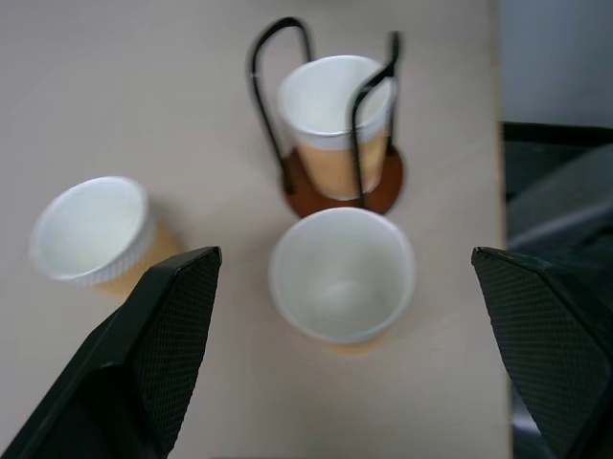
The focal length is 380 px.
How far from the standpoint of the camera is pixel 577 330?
6.4cm

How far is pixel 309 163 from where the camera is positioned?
0.272 metres

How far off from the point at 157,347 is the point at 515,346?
75 millimetres

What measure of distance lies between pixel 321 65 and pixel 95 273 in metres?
0.190

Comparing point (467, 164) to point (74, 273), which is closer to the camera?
point (74, 273)

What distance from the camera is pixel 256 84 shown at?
23.8 cm

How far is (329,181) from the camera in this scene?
0.280 m

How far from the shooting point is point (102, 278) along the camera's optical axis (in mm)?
220

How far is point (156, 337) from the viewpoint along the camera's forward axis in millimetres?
66

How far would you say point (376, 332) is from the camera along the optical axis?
18.4 centimetres

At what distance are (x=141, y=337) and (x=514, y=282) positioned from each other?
0.077 m

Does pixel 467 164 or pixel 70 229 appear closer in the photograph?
pixel 70 229

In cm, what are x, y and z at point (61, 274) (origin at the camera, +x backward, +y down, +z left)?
(-21.6, 2.5, 14.1)

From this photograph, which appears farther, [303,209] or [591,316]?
[303,209]

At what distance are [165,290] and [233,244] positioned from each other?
239 mm

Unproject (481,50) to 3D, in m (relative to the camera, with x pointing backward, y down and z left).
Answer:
(-0.364, -0.177, -0.170)

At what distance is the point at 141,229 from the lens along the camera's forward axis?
0.228 metres

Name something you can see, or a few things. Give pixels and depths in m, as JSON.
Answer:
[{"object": "holder", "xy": [305, 196], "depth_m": 0.314}]
